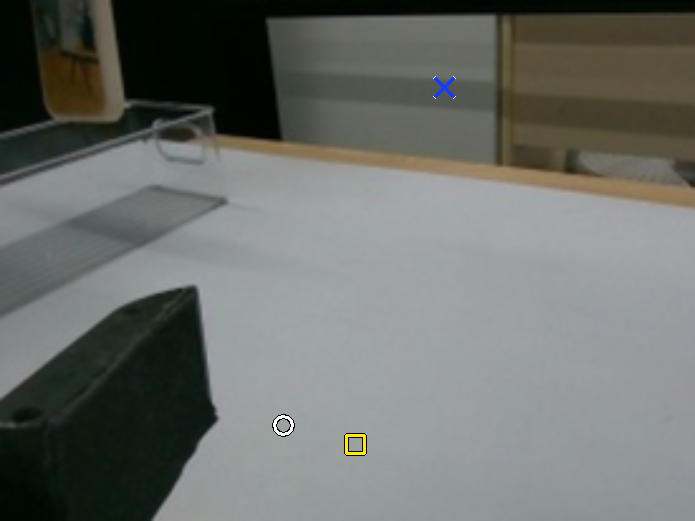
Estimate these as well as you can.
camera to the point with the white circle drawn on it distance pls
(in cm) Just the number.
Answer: 24.0
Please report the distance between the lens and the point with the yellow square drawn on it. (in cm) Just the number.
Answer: 22.5
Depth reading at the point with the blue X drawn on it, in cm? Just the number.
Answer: 154.1
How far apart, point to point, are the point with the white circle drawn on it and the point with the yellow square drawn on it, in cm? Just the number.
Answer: 3.3
